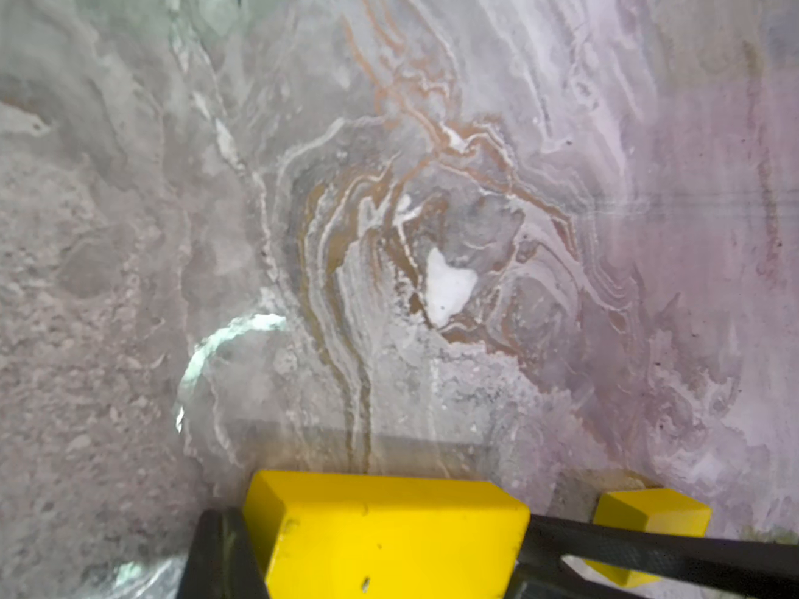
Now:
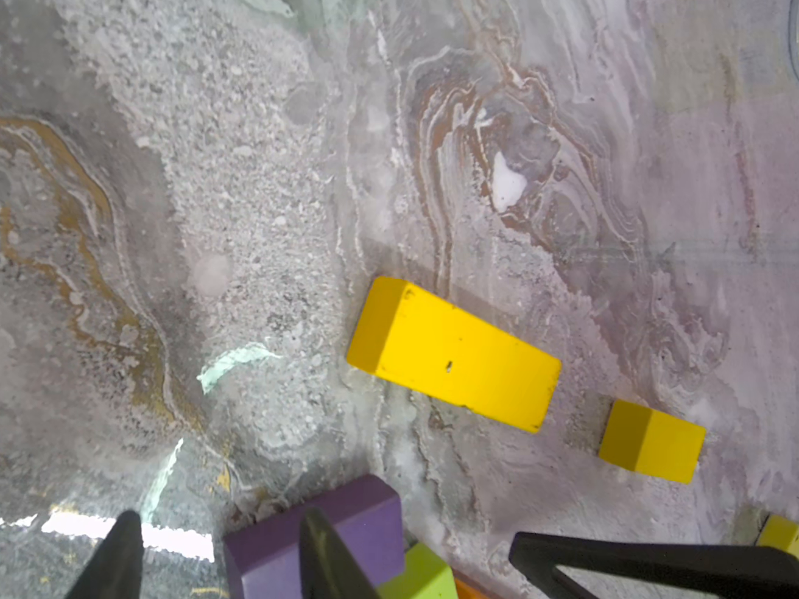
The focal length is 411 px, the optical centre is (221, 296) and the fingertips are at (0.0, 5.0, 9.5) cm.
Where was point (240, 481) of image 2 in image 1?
out of view
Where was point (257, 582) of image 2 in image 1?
out of view
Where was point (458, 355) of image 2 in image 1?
[377, 566]
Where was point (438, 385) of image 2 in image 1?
out of view
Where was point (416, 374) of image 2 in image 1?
out of view
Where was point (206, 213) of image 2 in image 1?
out of view
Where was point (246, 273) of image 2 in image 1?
[33, 529]
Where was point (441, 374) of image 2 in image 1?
[357, 595]
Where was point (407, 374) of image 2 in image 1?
out of view
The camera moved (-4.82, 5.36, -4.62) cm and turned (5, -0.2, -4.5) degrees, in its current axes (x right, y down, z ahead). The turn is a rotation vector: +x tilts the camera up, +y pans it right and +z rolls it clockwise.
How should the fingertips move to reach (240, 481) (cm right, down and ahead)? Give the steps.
Match in image 1: out of view, so can't triangulate
Depth ≈ 13.2 cm
Right of the camera ≈ 0.6 cm
Down from the camera ≈ 5.6 cm
From the fingertips = (right, down, depth) - fingertips = (0.6, 5.6, 13.2) - (0.0, 5.0, 9.5) = (0.6, 0.6, 3.7) cm
Is that point where the fingertips would close? no
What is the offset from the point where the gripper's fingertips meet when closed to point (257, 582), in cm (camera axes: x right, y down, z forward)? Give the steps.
Match in image 1: out of view, so can't triangulate
Depth ≈ 12.0 cm
Right of the camera ≈ 1.1 cm
Down from the camera ≈ 7.9 cm
From the fingertips = (right, down, depth) - fingertips = (1.1, 7.9, 12.0) - (0.0, 5.0, 9.5) = (1.1, 2.9, 2.5) cm
Is that point where the fingertips would close? no
